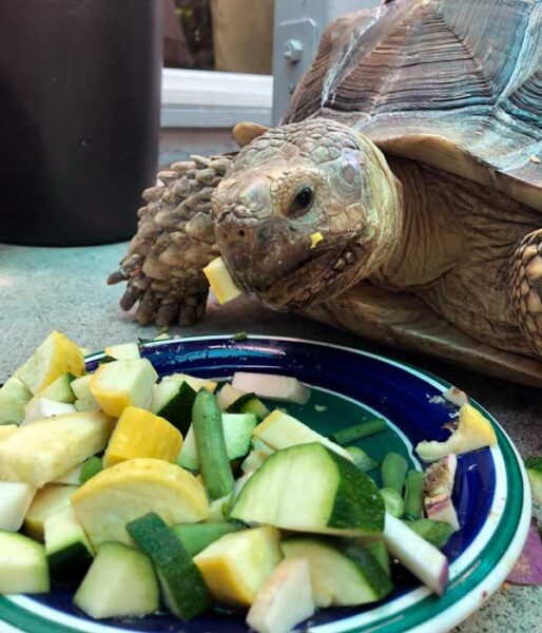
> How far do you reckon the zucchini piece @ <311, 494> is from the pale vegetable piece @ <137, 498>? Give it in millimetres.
64
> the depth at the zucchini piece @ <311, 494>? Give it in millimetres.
374
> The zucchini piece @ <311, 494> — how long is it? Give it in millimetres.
50
